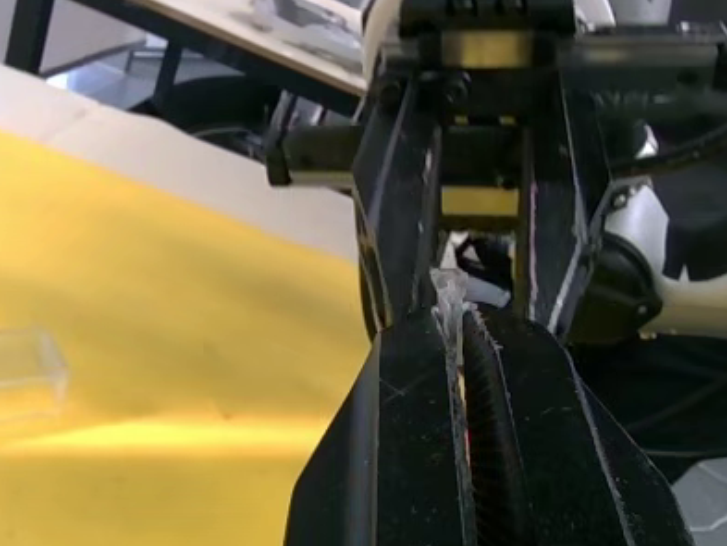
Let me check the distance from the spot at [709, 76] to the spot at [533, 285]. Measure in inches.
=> distance from the spot at [709, 76] to the spot at [533, 285] is roughly 3.1 in
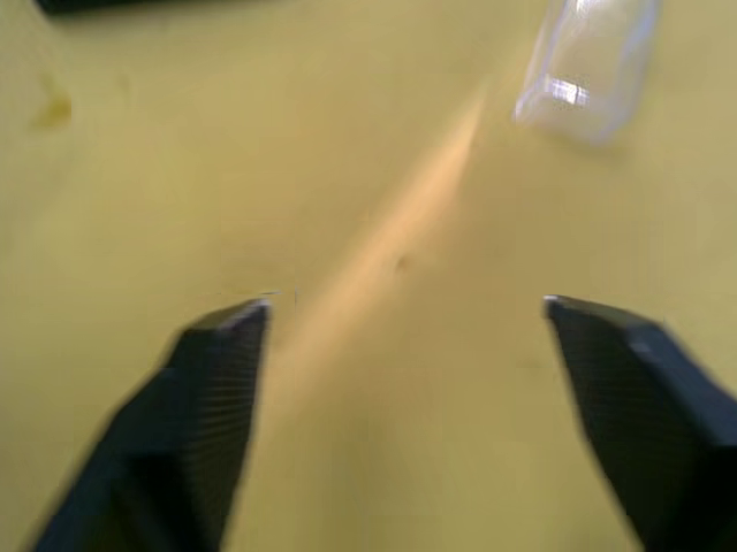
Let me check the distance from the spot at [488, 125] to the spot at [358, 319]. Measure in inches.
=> distance from the spot at [488, 125] to the spot at [358, 319] is roughly 3.9 in
